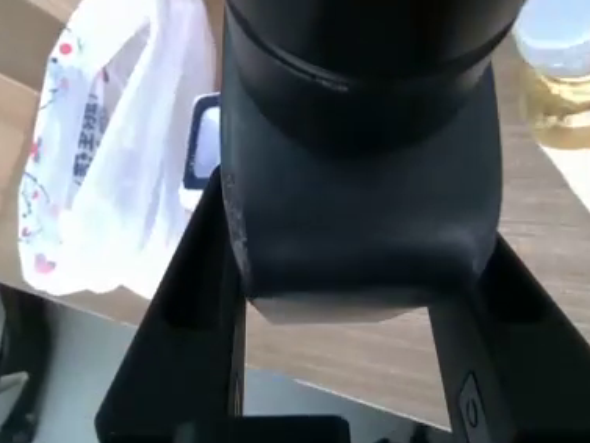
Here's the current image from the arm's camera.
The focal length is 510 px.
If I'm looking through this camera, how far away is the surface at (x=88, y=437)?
159 centimetres
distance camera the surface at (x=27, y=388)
177 centimetres
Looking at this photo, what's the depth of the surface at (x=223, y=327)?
8 centimetres
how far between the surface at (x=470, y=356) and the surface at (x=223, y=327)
4 centimetres
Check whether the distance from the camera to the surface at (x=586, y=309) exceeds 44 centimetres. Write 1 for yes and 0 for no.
0
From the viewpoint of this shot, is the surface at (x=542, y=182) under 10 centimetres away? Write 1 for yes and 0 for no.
0
